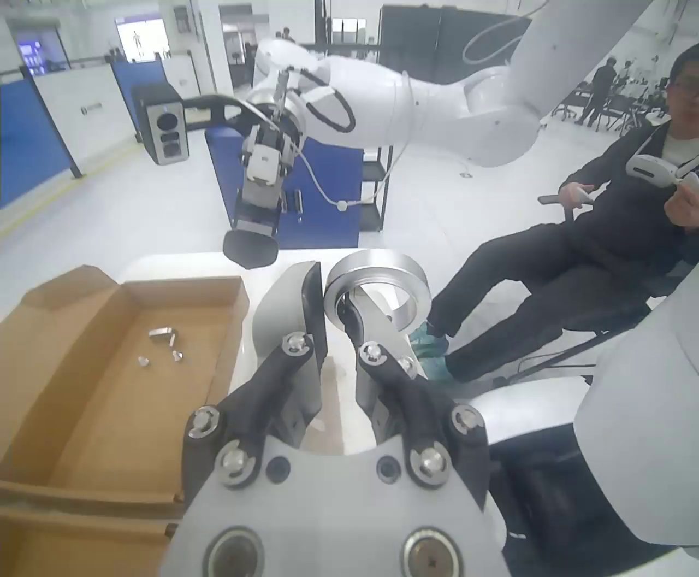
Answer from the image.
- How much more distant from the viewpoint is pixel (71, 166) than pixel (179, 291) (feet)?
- 6.9 feet
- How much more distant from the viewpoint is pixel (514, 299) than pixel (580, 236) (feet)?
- 2.2 feet
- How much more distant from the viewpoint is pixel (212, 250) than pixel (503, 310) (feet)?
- 1.3 feet
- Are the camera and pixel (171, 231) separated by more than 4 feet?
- yes
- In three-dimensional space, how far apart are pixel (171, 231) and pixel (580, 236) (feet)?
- 7.9 feet
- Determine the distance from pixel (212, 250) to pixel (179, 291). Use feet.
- 4.8 feet
